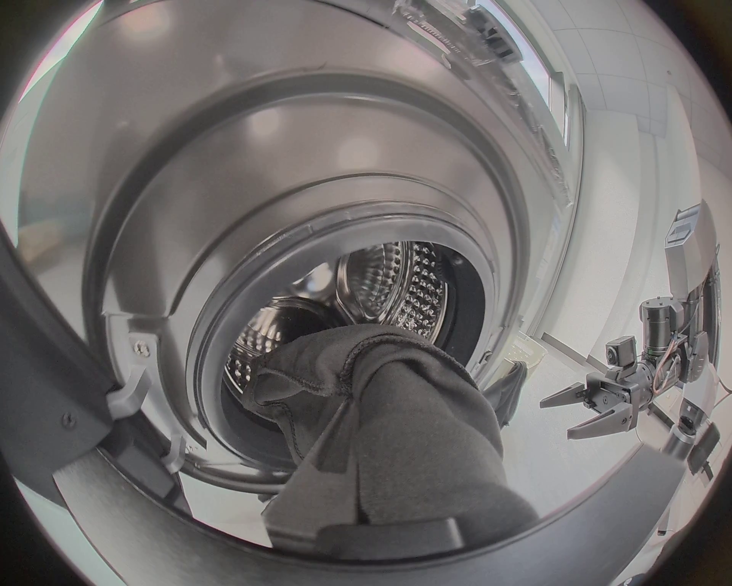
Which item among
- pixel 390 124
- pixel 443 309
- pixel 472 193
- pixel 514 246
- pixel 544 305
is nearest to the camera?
pixel 390 124

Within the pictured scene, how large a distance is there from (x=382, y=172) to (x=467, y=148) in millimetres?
76

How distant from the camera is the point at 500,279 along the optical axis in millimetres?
204

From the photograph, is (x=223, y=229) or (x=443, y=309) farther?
(x=443, y=309)

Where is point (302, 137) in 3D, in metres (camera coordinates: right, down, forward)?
(-0.030, -0.073, 0.076)

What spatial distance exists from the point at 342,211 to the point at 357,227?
0.012 metres

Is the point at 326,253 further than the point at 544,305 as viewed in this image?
No

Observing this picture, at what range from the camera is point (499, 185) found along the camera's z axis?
0.460 feet

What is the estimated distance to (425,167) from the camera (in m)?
0.111

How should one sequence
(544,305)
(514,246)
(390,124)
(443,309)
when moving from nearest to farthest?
(390,124) → (514,246) → (443,309) → (544,305)

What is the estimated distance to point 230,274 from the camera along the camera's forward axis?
84 millimetres

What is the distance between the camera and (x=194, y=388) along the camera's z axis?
0.094 meters

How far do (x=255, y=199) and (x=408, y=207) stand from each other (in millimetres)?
85

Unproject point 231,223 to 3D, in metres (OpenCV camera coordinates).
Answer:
(-0.063, -0.032, 0.079)

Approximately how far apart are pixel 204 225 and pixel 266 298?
0.047 metres

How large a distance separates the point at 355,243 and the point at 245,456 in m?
0.214

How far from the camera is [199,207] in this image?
0.068 m

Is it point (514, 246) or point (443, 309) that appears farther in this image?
point (443, 309)

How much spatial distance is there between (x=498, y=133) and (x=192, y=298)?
0.230 metres

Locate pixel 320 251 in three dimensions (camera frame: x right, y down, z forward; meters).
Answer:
(-0.023, -0.021, 0.098)

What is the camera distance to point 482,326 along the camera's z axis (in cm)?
21.8

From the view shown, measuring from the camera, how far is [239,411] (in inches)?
6.44

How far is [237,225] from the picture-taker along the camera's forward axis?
0.080 m
